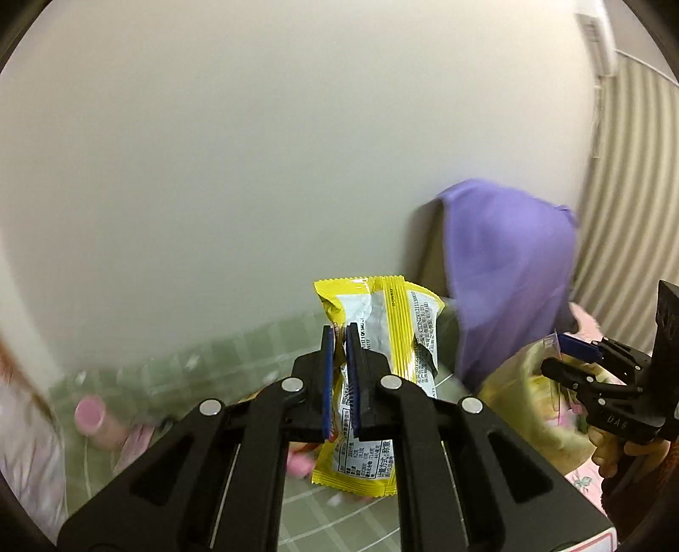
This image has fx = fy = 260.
Seen from the camera, of point (494, 312) and the yellowish translucent plastic trash bag at (516, 403) the further one is point (494, 312).
In the real scene, point (351, 268) and the yellowish translucent plastic trash bag at (516, 403) are separated by 31.4 cm, point to point.
As the crow flies, point (345, 122) to point (485, 276) is 31.5 cm.
A straight line from point (458, 213) to point (118, 230) would be 42.9 cm long.
